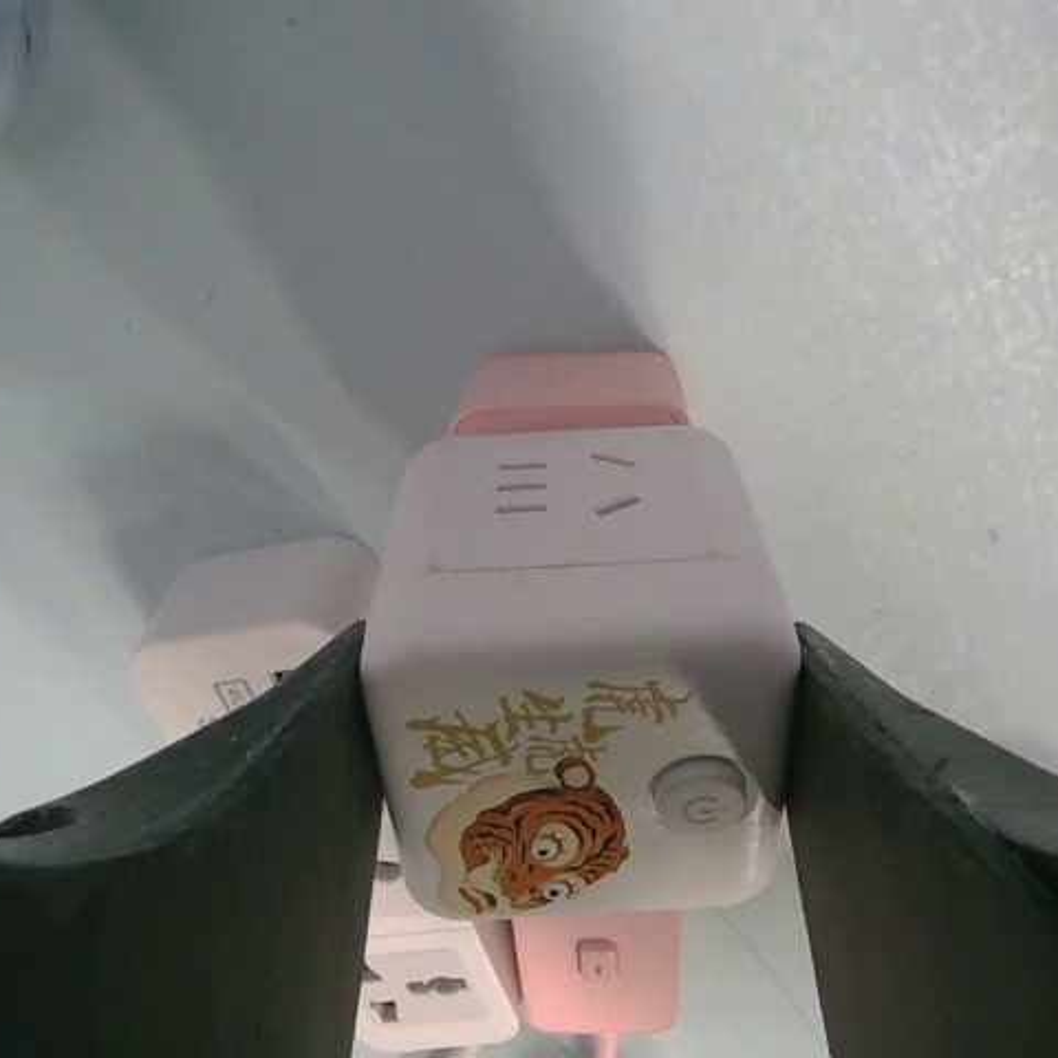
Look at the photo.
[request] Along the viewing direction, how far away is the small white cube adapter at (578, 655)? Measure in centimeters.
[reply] Estimated at 11.7cm.
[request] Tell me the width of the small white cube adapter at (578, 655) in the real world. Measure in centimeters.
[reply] 5.4cm, roughly.
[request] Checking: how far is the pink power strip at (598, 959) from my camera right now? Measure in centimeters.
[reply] Roughly 25.2cm from the viewpoint.
